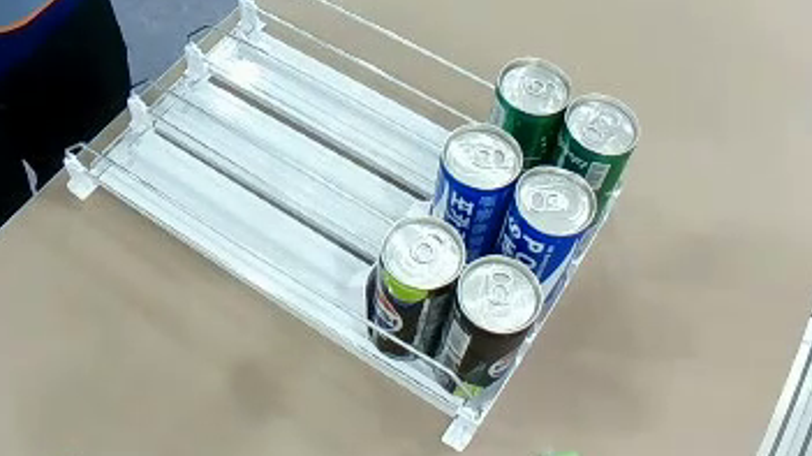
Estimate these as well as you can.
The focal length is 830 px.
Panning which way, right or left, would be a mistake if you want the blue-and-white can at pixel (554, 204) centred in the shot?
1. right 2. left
2

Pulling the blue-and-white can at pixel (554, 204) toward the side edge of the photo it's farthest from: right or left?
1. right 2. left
2

